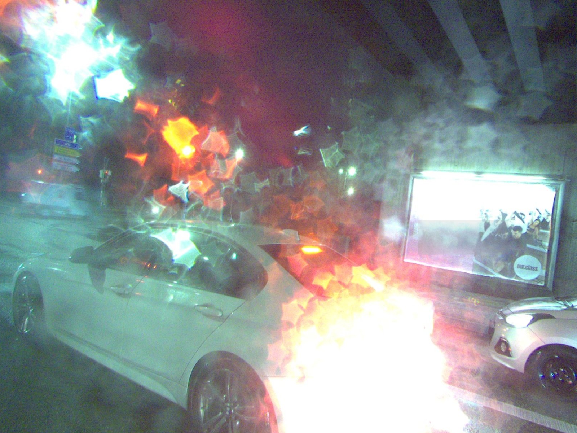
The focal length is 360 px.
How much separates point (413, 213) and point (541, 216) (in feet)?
10.6

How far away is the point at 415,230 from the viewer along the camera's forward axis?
415 inches

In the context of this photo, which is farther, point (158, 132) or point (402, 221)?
point (158, 132)

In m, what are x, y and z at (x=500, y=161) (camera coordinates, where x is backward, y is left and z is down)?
(-9.60, -5.84, -1.46)

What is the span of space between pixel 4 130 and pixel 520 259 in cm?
5647

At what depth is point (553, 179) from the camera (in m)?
8.90

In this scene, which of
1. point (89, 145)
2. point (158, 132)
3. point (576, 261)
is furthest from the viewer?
point (158, 132)

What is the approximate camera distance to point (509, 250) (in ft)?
30.3

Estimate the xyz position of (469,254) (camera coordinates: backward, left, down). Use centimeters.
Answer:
(-977, -508, 103)

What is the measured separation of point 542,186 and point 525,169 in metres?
0.60

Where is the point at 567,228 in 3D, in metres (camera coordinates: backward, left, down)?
(-8.68, -7.03, 0.29)

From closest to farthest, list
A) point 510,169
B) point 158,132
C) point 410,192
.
1. point 510,169
2. point 410,192
3. point 158,132

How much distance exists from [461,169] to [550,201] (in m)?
2.33

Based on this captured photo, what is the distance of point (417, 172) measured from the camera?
10.2m

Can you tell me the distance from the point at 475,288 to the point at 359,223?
634cm

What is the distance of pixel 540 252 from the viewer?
8.85m

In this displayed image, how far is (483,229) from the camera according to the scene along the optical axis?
31.5 ft

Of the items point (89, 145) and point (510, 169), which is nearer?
point (510, 169)

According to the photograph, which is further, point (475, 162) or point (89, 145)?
point (89, 145)

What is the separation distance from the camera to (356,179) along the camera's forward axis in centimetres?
3639

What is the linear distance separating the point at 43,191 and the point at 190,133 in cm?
4450

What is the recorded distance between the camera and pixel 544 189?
351 inches

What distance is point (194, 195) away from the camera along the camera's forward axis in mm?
12712
